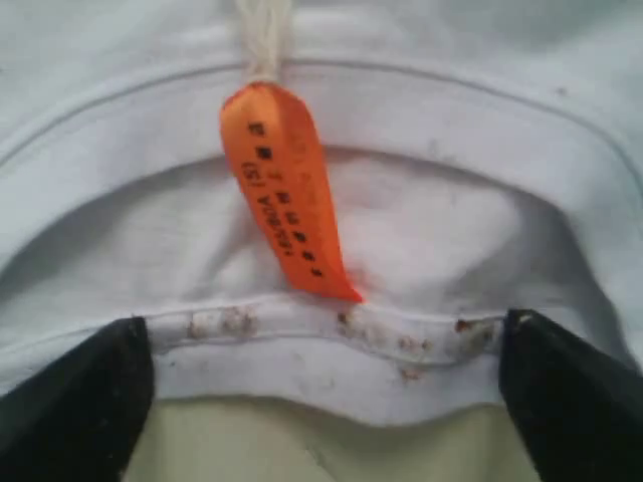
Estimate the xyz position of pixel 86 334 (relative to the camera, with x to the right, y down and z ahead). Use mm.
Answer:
(-55, 27, 118)

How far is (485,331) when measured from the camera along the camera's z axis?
118 millimetres

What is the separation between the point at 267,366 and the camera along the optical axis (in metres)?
0.122

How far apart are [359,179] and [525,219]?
3.8 centimetres

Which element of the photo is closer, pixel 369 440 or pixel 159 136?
pixel 159 136

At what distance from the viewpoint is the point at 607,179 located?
108 mm

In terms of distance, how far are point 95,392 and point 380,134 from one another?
0.246 feet

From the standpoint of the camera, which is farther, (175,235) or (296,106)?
(175,235)

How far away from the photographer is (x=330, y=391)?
4.77 inches

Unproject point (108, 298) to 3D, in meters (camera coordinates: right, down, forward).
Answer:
(-0.050, 0.019, 0.117)

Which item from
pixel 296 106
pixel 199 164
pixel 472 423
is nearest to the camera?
pixel 296 106

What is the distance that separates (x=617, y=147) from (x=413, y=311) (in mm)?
56

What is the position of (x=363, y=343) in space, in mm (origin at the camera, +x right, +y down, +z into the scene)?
(10, 30, 118)

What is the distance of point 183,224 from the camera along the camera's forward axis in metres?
0.112

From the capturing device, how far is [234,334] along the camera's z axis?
0.117 m

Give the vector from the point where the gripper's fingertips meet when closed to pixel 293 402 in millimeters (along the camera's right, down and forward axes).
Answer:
(-8, 16, 9)

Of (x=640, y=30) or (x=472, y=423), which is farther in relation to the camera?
(x=472, y=423)

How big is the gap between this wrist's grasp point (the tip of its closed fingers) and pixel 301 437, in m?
0.030

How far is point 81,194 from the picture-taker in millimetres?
104

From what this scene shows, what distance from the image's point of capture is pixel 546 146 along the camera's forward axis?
105mm

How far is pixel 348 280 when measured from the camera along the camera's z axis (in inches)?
4.33

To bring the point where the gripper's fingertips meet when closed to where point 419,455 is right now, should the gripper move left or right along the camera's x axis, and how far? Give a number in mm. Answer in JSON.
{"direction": "right", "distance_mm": 25}

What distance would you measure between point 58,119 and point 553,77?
10.3 cm

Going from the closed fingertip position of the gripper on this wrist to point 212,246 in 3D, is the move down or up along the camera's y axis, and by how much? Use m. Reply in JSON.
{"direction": "up", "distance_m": 0.026}

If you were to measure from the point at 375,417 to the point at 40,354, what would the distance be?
0.268ft

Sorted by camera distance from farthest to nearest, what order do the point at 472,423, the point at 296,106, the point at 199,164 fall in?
the point at 472,423
the point at 199,164
the point at 296,106
